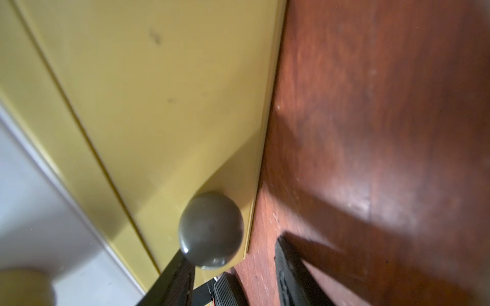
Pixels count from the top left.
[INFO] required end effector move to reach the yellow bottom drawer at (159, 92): 2 centimeters to the left, 8 centimeters up, 1 centimeter back.
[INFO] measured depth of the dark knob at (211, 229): 7 centimeters.
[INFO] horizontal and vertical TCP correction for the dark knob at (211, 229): 1 centimeter to the left, 3 centimeters up.
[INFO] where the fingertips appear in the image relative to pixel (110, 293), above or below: Above.
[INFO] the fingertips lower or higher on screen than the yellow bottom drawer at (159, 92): Lower.
